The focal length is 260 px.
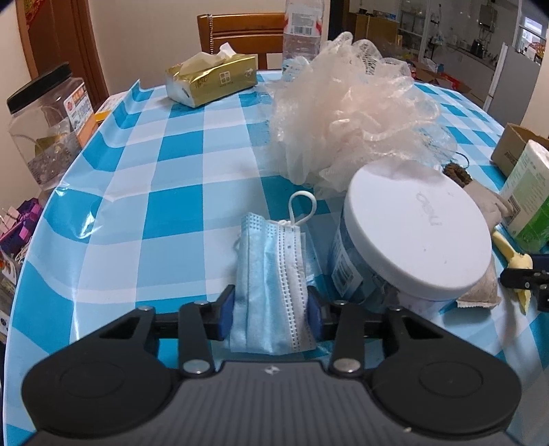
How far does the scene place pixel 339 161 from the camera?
15.6 cm

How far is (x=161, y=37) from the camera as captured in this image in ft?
4.386

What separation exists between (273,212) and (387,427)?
0.192 meters

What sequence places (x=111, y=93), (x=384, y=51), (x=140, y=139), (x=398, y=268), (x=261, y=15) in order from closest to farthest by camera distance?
(x=398, y=268) → (x=140, y=139) → (x=261, y=15) → (x=111, y=93) → (x=384, y=51)

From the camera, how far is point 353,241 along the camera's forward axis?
12.3 cm

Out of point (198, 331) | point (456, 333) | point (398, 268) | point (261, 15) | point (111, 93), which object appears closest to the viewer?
point (198, 331)

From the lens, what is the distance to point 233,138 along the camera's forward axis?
295 mm

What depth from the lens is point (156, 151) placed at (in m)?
0.282

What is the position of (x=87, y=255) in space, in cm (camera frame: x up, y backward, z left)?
(-2.2, -18.4, 16.4)

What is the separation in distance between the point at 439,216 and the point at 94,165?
0.343m

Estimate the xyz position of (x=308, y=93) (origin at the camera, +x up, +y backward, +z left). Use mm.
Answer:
(90, -150, -24)

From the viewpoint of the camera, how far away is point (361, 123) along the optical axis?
0.144m

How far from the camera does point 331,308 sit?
0.345 feet

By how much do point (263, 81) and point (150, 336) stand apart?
47.6 centimetres

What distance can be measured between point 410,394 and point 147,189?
0.266 metres

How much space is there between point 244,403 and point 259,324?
0.275ft

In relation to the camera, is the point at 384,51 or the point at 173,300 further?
the point at 384,51

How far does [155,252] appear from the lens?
192mm

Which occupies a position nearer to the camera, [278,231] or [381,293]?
[381,293]

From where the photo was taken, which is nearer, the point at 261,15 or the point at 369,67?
the point at 369,67

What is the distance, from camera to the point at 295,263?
0.481 feet

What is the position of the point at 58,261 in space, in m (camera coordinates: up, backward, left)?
(-0.025, -0.155, 0.177)

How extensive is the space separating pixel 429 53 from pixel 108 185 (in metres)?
4.881
